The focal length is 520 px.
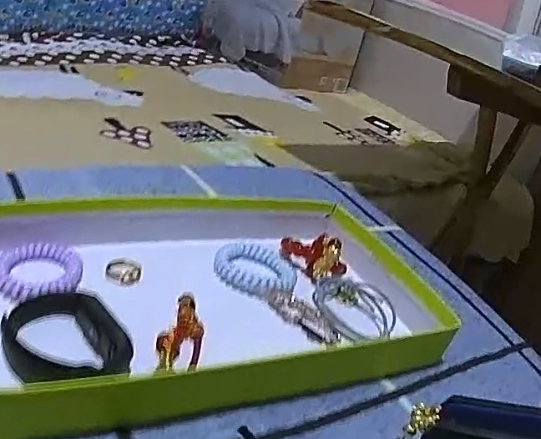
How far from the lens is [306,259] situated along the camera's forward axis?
0.357m

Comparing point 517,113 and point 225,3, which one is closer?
point 517,113

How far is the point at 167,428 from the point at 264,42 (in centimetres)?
131.8

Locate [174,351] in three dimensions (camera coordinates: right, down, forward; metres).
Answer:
(-0.047, 0.065, 0.243)

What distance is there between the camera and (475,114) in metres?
1.318

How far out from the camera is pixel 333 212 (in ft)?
1.348

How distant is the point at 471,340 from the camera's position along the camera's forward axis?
355 millimetres

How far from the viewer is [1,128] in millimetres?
656

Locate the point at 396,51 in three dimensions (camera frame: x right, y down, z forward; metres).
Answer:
(0.390, -0.516, 1.472)

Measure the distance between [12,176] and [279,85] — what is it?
1071 mm

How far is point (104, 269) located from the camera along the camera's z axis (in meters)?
0.294

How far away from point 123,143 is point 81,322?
499 mm

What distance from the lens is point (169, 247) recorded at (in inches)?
13.31

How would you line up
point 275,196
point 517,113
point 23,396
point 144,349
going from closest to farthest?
point 23,396 → point 144,349 → point 275,196 → point 517,113

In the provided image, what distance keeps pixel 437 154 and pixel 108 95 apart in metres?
0.686

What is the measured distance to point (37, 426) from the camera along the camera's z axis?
0.172m

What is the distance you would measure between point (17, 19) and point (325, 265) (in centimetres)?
123.9

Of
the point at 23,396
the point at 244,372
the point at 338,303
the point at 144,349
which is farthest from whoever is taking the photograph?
the point at 338,303

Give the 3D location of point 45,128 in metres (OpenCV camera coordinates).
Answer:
(-0.315, -0.144, 0.689)

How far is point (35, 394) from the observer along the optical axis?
16.5cm

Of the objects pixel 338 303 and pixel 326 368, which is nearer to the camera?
pixel 326 368

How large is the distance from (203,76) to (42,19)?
480 mm
